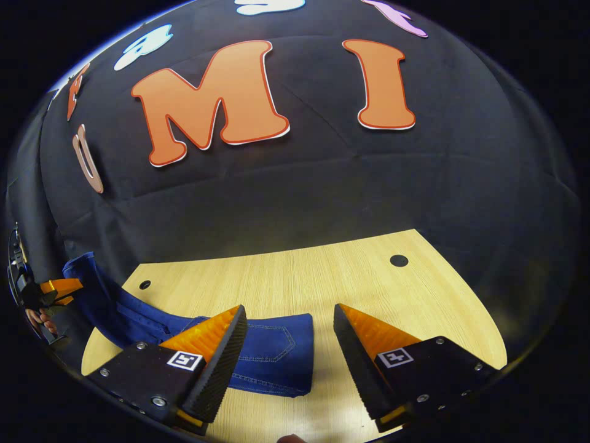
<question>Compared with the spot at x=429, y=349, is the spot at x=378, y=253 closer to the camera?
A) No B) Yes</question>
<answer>A)</answer>
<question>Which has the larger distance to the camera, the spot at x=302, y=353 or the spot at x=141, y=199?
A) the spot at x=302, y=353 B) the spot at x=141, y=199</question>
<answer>B)</answer>
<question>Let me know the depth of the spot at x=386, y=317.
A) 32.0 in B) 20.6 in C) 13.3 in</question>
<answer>C)</answer>
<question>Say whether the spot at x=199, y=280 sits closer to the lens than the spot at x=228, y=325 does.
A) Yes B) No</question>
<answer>B)</answer>
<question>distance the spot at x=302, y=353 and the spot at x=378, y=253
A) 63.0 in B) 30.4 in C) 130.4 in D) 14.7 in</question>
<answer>D)</answer>
